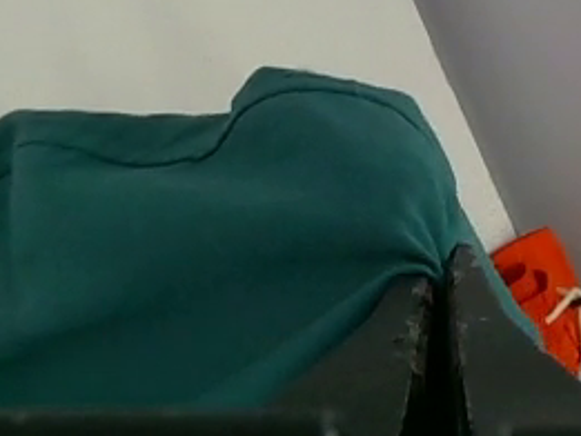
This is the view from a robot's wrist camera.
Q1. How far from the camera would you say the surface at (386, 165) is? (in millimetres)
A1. 153 mm

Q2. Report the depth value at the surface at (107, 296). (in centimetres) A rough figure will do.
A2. 18 cm

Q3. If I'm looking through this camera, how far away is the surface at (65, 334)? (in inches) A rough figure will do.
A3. 7 in

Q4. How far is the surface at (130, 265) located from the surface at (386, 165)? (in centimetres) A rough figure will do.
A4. 6 cm

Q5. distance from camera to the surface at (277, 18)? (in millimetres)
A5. 744 mm

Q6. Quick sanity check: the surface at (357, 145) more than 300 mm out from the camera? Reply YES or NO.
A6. NO

